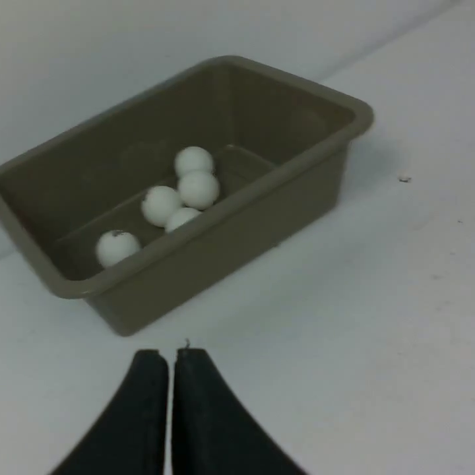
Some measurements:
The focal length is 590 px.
How far does the ball at (161, 202) lie from the point of view of this shot? -> About 22.0 inches
The ball at (161, 202): how wide? -> About 1.6 inches
